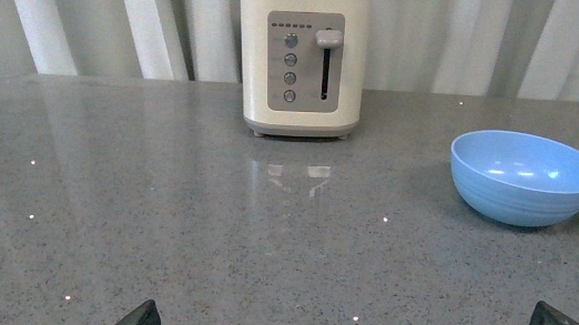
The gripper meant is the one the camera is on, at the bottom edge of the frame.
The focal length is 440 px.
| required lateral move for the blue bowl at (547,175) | right |
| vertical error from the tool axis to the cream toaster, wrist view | 2.5 cm up |
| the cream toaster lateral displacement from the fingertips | 0.3 cm left |
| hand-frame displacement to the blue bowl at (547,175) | 24.6 cm right, 11.3 cm down and 33.7 cm forward |
